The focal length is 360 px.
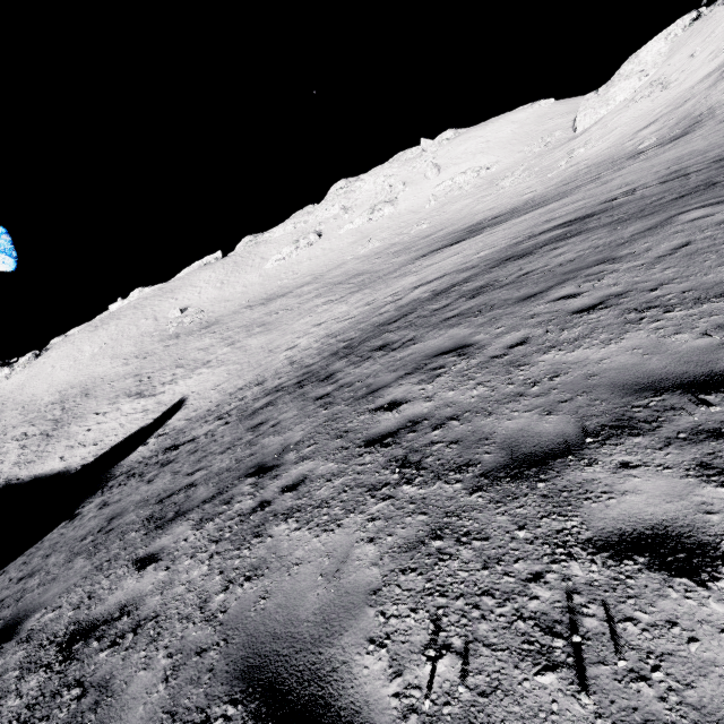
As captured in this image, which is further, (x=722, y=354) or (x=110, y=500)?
(x=110, y=500)

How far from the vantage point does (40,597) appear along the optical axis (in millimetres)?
5996

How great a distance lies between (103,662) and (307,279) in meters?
56.1

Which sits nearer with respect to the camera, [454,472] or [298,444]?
[454,472]

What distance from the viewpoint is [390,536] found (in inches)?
123

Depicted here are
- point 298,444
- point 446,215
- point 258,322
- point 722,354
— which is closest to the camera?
point 722,354

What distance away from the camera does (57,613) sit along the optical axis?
496cm

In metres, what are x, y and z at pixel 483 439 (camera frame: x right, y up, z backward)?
(1.31, -0.84, -3.91)

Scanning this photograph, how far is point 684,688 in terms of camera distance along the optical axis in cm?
158

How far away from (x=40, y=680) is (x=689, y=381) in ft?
23.1

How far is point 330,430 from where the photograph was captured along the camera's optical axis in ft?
20.5

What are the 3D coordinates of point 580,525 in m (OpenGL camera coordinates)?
(1.49, -1.11, -2.46)

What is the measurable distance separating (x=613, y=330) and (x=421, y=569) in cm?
418

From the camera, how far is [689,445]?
270 centimetres

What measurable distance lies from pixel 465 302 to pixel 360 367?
12.7 ft

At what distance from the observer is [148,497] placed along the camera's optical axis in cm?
937

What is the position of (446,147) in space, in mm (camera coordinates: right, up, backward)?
(16442, 41823, -70625)

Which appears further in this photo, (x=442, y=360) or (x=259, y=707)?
(x=442, y=360)

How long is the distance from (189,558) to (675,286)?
776 cm

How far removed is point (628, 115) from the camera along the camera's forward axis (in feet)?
141

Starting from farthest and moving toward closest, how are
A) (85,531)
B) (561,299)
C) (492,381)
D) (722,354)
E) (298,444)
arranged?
(85,531) → (561,299) → (298,444) → (492,381) → (722,354)

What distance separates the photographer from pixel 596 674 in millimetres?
1733

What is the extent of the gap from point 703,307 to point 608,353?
1335 millimetres
